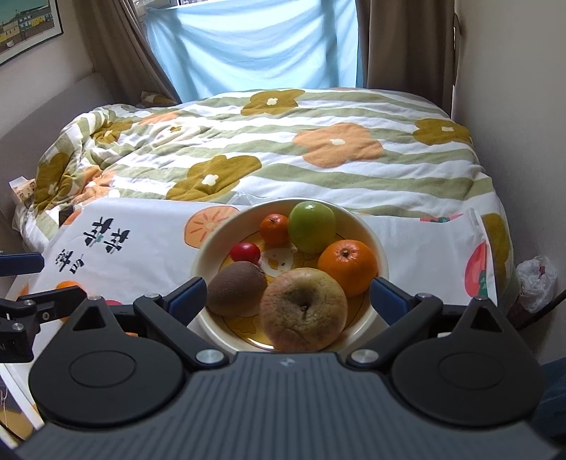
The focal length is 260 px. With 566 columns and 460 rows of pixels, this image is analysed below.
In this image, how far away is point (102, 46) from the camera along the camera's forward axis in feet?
3.83

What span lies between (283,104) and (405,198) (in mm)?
723

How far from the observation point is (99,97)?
4.233 feet

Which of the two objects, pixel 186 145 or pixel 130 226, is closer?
pixel 130 226

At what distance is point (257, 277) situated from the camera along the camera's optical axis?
9.77 inches

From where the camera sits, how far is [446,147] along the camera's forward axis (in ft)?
2.29

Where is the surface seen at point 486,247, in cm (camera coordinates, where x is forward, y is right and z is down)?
(23.6, 22.9, 3.5)

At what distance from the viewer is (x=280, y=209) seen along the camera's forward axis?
0.32 m

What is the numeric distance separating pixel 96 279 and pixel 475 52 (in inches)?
55.57

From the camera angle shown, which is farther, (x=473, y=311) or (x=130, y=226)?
(x=130, y=226)

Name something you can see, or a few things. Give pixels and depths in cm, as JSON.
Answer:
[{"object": "green apple", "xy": [311, 226], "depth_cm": 27.3}, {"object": "cream bowl", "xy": [368, 230], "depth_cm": 27.4}, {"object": "wrinkled tan apple", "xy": [304, 308], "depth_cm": 18.9}, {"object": "small tangerine", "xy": [274, 228], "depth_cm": 29.8}, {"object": "brown kiwi", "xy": [235, 292], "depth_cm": 23.9}, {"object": "red tomato", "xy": [245, 252], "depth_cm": 28.0}]

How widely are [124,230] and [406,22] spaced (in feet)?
4.56

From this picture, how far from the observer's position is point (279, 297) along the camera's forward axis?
194 mm

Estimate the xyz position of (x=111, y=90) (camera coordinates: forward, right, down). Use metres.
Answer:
(1.389, -1.221, -0.883)

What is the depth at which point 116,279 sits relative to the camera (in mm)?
308

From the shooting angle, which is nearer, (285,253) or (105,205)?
(285,253)

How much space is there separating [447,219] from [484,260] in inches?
3.80

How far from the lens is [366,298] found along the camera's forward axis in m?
0.23
